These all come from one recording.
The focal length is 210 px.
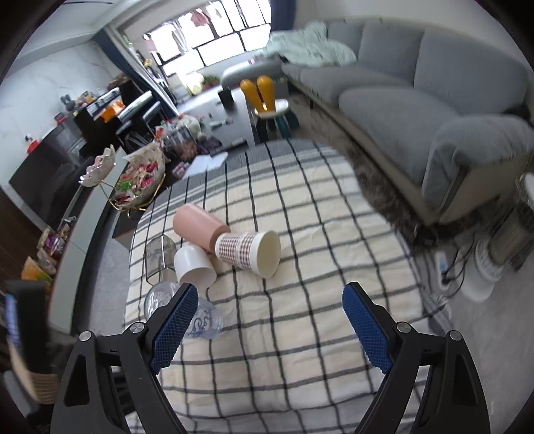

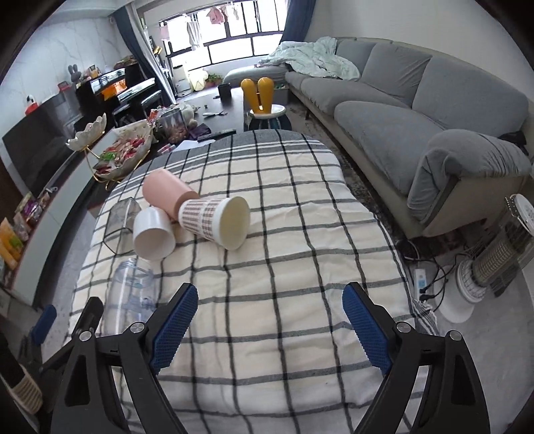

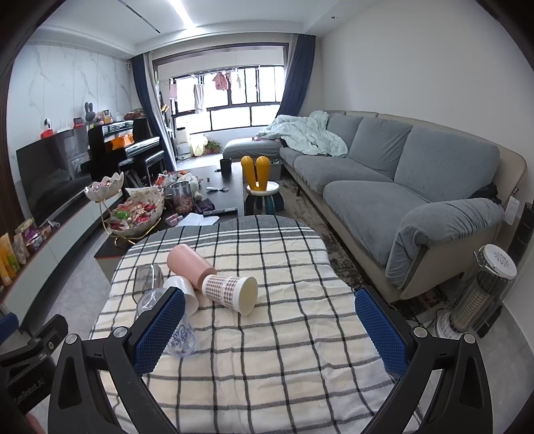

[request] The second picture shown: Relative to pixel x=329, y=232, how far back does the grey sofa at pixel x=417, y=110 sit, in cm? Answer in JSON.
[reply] {"answer_cm": 60.2}
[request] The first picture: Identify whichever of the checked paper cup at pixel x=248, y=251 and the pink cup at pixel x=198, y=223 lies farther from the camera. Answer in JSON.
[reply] {"answer": "pink cup"}
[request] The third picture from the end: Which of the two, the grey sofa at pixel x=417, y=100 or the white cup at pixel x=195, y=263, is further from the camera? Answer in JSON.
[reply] {"answer": "grey sofa"}
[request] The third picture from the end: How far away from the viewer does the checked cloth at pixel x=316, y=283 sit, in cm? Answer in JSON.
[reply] {"answer_cm": 30.2}
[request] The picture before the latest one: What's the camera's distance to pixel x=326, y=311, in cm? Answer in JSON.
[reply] {"answer_cm": 22.2}
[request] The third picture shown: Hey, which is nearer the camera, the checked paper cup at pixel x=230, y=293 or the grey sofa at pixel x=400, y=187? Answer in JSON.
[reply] {"answer": "checked paper cup"}
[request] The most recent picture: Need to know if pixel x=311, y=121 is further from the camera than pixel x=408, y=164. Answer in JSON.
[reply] {"answer": true}
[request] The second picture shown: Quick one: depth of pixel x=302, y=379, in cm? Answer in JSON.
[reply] {"answer_cm": 17.6}
